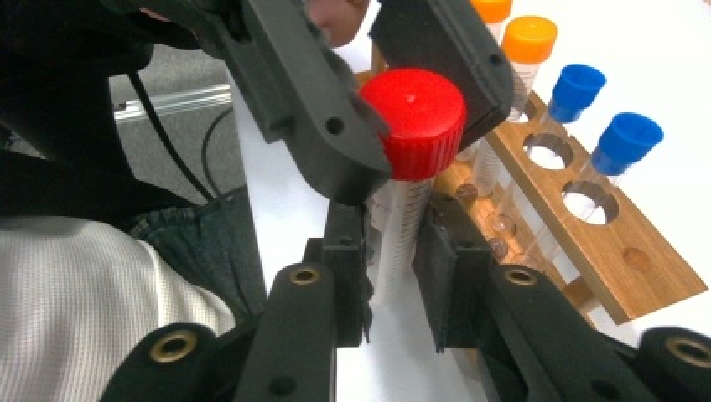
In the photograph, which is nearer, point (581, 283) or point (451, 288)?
point (451, 288)

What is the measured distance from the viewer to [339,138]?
61 mm

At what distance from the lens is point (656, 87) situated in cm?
31.8

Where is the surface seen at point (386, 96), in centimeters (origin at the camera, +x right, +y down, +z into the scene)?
(0.5, -1.7, 5.9)

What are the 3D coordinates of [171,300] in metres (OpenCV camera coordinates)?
(-0.120, 0.066, 0.238)

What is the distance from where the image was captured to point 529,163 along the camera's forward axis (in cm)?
16.3

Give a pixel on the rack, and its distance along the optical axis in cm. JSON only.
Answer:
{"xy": [587, 252], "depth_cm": 14.0}

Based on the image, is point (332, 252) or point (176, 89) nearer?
point (332, 252)

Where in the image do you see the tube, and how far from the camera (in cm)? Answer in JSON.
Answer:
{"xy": [403, 243], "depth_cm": 9.0}

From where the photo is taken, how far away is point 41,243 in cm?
22.5

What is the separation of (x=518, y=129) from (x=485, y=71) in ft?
0.371

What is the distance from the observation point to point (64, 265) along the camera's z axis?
219 mm

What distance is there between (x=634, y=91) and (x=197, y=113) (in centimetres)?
119.5

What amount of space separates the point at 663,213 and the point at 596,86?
6.65 inches

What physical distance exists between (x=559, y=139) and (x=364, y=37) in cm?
24.8

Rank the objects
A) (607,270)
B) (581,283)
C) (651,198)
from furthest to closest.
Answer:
(651,198), (581,283), (607,270)

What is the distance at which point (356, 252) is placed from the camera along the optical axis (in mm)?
72

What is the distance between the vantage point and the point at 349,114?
0.063 m

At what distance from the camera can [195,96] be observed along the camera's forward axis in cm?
122.8
